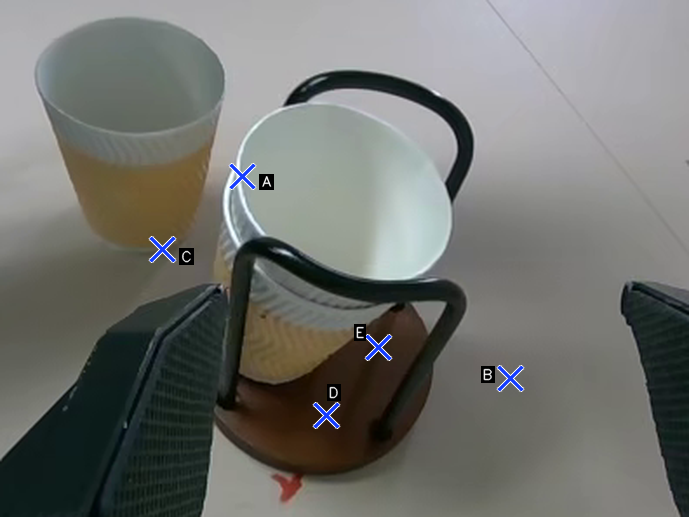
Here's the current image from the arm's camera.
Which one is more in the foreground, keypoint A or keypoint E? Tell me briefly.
Closer: keypoint A
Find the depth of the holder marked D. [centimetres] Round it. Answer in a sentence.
It's about 29 centimeters away.
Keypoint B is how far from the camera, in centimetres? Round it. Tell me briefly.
Estimated at 32 centimeters.
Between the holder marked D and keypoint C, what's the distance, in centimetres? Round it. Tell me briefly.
Around 11 centimeters.
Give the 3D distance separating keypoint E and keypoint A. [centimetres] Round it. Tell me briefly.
Approximately 12 centimeters.
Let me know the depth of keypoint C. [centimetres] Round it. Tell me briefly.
Roughly 33 centimeters.
